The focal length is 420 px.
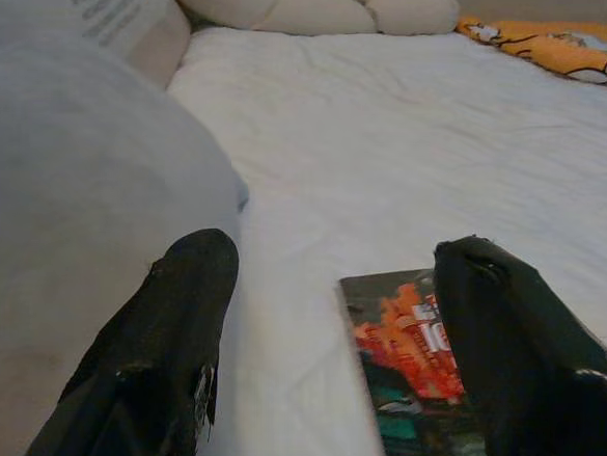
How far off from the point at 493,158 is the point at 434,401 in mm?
410

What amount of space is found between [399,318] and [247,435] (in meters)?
0.144

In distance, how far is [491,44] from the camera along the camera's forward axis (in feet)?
3.434

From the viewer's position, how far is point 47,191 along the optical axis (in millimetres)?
169

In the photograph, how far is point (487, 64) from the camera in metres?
0.935

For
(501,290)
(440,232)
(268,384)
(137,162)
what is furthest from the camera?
(440,232)

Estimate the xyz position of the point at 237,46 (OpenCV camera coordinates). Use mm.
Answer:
(-144, -392, 910)

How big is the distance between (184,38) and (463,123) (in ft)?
1.958

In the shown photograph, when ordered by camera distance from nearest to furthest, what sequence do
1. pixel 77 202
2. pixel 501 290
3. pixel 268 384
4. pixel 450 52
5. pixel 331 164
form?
pixel 501 290, pixel 77 202, pixel 268 384, pixel 331 164, pixel 450 52

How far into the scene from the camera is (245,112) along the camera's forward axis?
0.658 m

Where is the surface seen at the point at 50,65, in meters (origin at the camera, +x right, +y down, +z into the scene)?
(-0.146, -0.093, 0.241)

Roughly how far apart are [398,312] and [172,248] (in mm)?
278

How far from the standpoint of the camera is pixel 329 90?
0.752 m

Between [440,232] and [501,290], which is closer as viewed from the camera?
[501,290]

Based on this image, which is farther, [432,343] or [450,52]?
[450,52]

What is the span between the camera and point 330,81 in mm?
784

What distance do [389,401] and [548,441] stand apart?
0.236 meters

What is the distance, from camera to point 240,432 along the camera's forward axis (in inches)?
10.63

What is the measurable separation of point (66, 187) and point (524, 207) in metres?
0.480

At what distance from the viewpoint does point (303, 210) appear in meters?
0.463

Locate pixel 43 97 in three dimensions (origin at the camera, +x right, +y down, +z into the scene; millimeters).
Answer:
(-130, -65, 209)

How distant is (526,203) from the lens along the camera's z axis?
50.4 centimetres

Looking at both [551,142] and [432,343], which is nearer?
[432,343]
